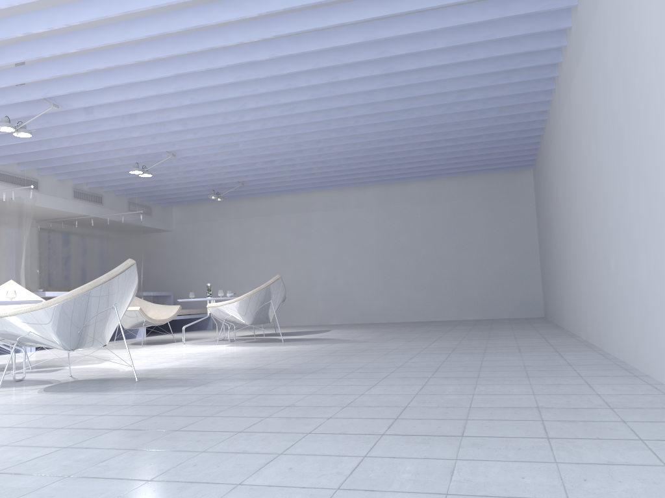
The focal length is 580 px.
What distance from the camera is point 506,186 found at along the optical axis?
9991mm

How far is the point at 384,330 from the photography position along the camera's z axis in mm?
7882

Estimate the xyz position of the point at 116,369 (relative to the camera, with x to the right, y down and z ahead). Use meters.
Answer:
(-1.60, 0.90, 4.27)

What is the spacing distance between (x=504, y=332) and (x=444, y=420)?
452 cm

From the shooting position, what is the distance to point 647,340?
110 inches

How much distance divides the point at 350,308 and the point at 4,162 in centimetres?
599

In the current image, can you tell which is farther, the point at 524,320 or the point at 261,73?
the point at 524,320

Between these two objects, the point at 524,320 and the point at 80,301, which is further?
the point at 524,320

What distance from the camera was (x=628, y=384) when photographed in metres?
2.58

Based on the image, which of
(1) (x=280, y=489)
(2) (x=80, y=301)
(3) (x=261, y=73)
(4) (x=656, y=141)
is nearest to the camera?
(1) (x=280, y=489)

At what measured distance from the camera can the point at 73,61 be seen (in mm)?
4862

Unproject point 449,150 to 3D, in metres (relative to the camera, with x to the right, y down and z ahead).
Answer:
(1.64, -1.40, 8.12)

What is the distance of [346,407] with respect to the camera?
2.35m

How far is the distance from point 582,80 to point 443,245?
6208 millimetres

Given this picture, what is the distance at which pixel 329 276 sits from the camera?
1076 cm

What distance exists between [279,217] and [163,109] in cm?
506

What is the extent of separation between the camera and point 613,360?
3.45 m

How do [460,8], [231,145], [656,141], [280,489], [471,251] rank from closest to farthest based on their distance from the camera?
[280,489]
[656,141]
[460,8]
[231,145]
[471,251]

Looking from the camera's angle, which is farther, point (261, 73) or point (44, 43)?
point (261, 73)

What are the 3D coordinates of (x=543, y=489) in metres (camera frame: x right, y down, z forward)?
(0.46, 0.53, 1.27)

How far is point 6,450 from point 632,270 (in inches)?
115

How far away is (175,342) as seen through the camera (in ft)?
24.3

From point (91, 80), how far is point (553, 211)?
205 inches
